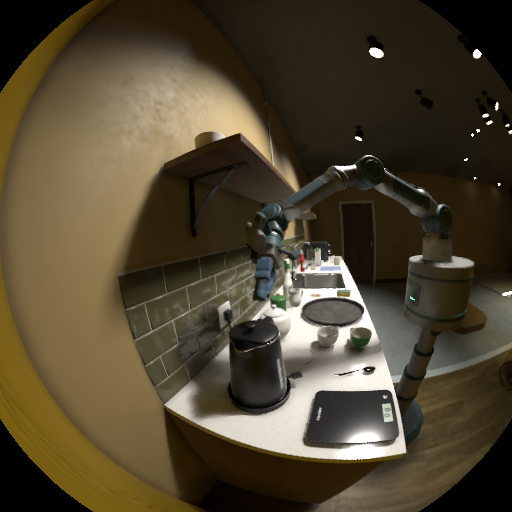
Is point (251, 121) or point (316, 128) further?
point (316, 128)

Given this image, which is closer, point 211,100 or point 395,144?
point 211,100

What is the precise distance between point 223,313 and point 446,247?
929 mm

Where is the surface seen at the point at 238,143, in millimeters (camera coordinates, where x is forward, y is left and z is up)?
(334, 37, 237)

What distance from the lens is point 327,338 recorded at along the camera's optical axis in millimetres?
583

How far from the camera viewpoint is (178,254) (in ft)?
1.592

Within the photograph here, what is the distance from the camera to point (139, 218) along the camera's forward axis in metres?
0.362

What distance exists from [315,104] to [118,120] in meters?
2.073

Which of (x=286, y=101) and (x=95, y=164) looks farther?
(x=286, y=101)

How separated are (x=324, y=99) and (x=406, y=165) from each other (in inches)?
119.28

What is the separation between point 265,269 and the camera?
1.466 ft

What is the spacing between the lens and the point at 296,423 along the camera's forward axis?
300 millimetres

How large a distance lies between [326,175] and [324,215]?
4.034 m

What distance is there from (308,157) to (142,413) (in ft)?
12.623

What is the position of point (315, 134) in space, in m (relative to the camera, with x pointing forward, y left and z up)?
(2.174, -0.873, 1.782)

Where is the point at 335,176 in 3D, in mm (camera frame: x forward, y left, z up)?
(489, -244, 244)

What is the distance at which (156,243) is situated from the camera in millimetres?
412

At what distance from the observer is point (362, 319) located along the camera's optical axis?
764mm

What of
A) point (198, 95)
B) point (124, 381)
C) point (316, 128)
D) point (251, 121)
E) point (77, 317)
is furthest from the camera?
point (316, 128)

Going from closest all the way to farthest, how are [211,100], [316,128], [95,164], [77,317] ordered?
1. [77,317]
2. [95,164]
3. [211,100]
4. [316,128]

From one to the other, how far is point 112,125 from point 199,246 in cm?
44.5

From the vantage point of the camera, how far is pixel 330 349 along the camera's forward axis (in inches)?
23.25

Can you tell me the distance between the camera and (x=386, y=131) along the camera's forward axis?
1.732 m
